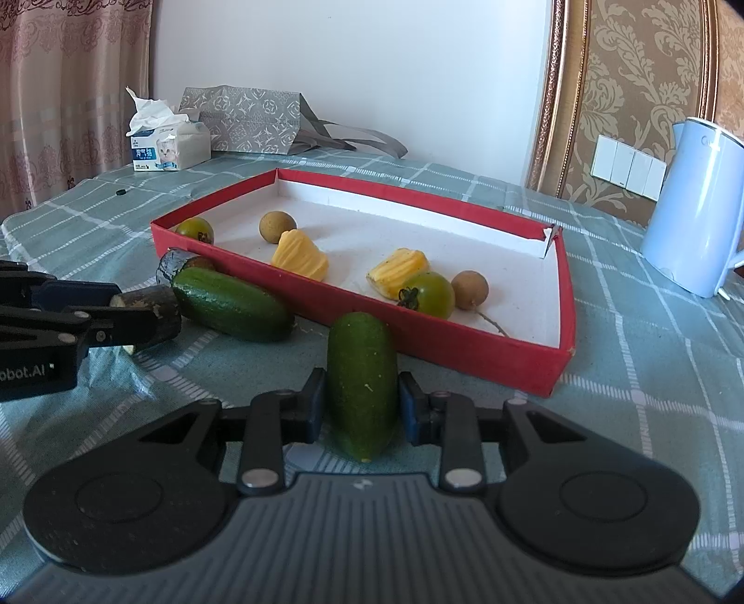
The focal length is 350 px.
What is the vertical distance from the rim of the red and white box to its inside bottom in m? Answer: 0.032
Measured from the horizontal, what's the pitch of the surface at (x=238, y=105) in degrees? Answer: 76
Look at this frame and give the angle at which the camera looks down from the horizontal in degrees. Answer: 36
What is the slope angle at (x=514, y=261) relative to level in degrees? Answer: 3
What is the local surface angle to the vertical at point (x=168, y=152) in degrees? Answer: 2
